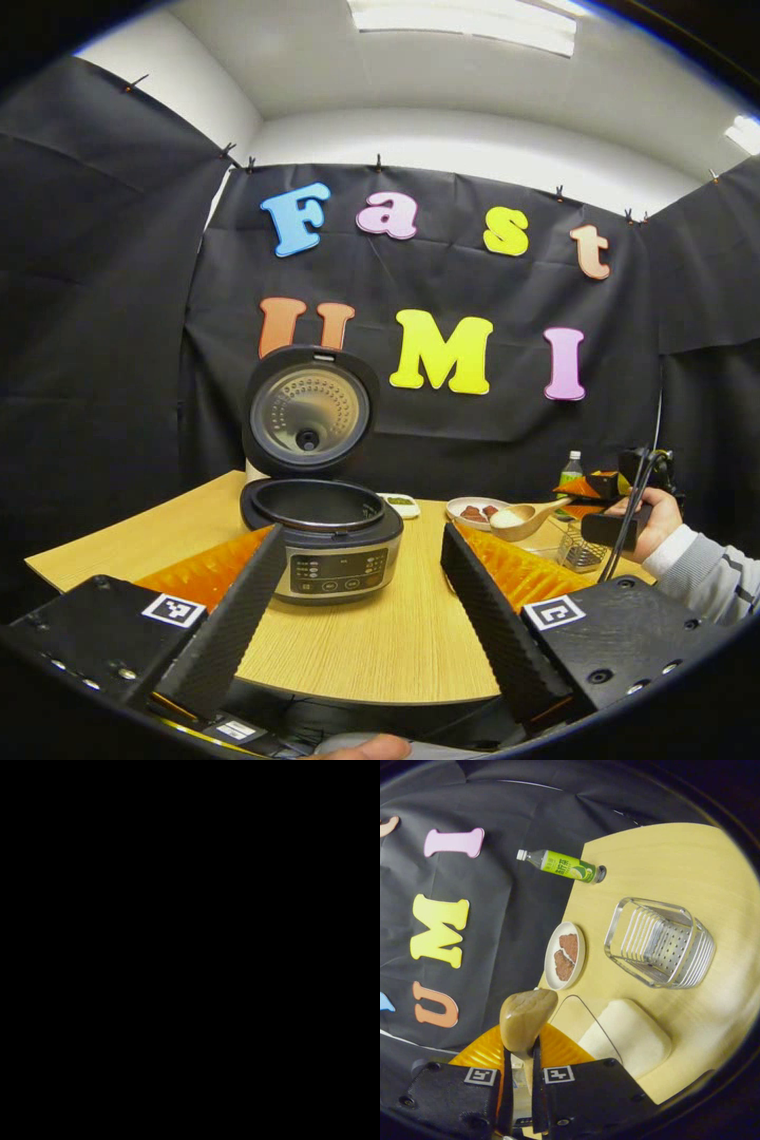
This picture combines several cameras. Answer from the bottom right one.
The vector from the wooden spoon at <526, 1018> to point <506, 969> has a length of 73.3 centimeters.
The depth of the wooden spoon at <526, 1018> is 8.5 centimeters.
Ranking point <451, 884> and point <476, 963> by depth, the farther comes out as point <476, 963>.
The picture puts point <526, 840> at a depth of 58.6 centimeters.
